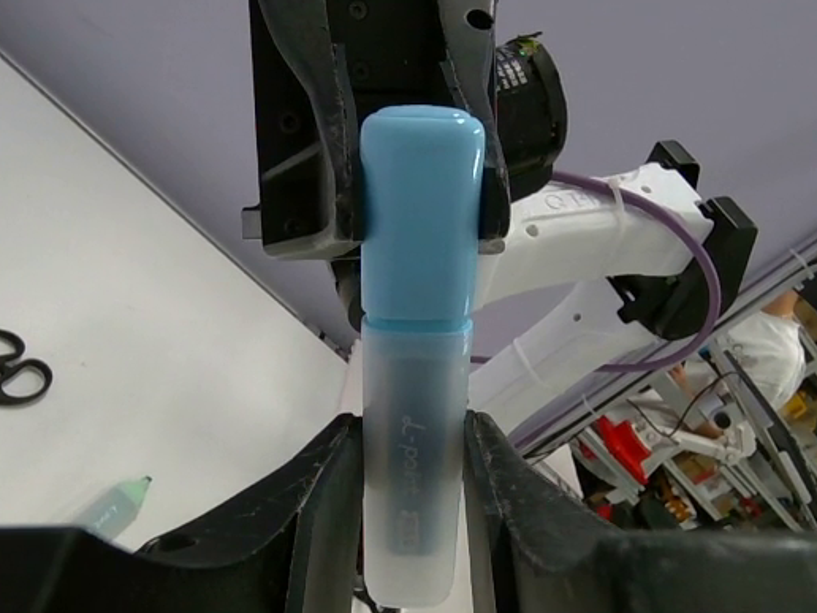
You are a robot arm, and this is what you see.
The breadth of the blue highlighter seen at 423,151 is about 2.4 cm.
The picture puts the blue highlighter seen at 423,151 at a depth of 11.3 cm.
